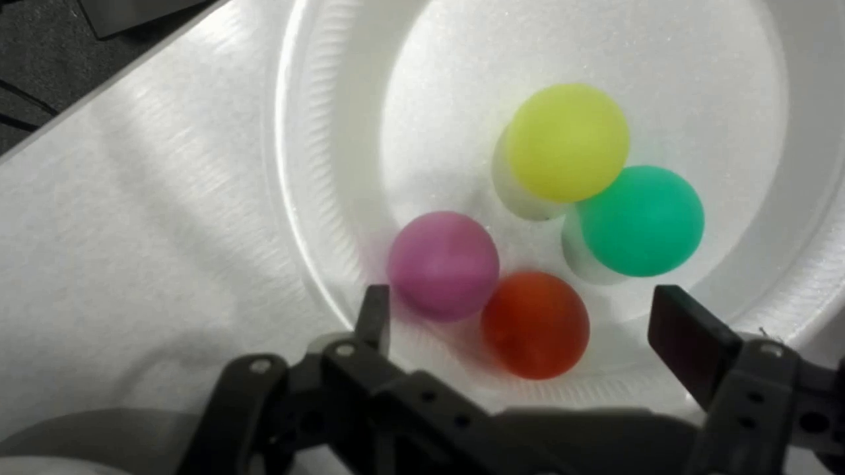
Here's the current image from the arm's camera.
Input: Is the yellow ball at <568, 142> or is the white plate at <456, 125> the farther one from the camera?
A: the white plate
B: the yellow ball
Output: A
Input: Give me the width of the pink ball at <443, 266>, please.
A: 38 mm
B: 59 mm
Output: A
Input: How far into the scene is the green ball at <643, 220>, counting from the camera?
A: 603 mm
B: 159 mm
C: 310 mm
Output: B
